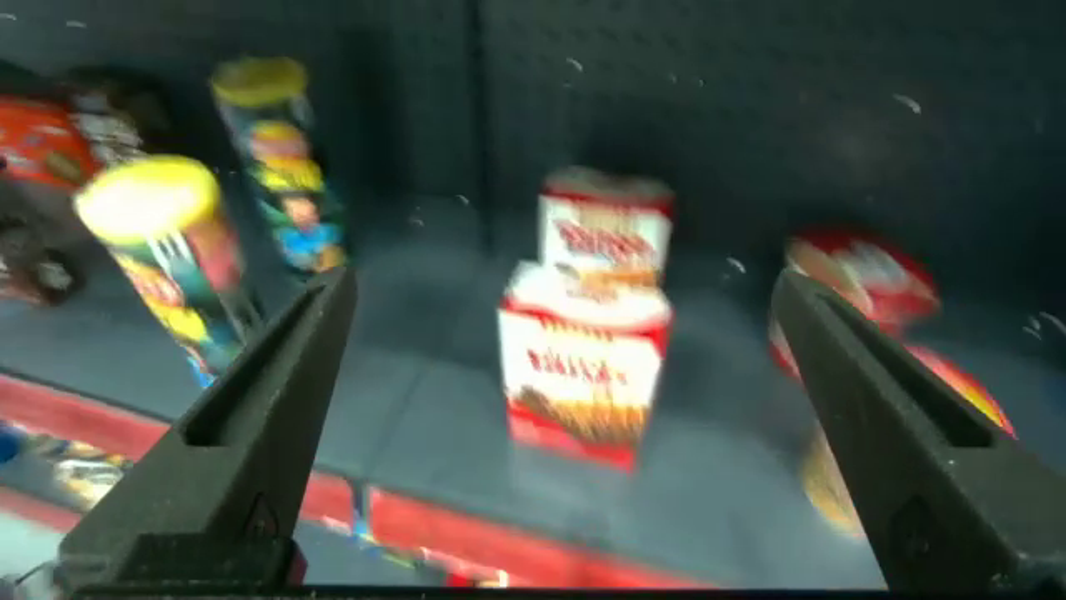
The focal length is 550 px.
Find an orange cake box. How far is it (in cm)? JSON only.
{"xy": [583, 332], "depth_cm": 33.5}
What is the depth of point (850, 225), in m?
0.504
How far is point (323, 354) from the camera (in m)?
0.102
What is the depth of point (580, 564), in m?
0.369
